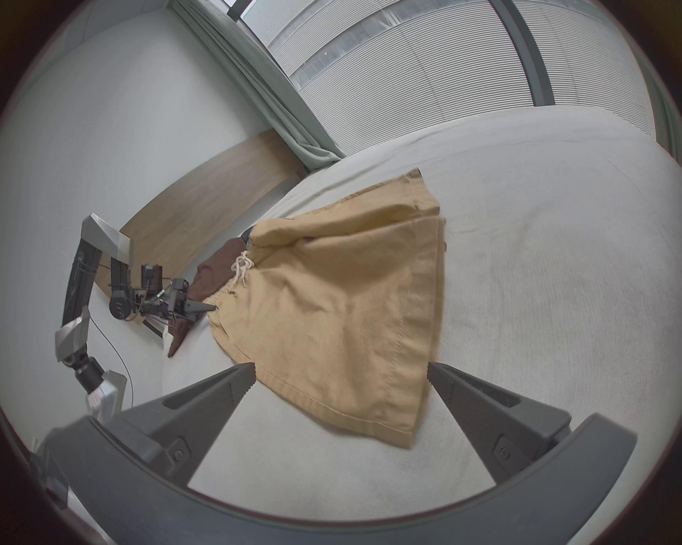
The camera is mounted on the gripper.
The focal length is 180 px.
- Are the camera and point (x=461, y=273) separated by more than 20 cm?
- No
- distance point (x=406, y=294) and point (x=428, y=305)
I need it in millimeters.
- ~20 mm
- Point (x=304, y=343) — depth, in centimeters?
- ~18.3 cm
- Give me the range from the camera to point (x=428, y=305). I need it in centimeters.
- ~10.8 cm
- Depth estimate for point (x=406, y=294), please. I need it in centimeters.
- ~12.5 cm
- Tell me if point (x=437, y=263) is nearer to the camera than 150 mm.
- Yes
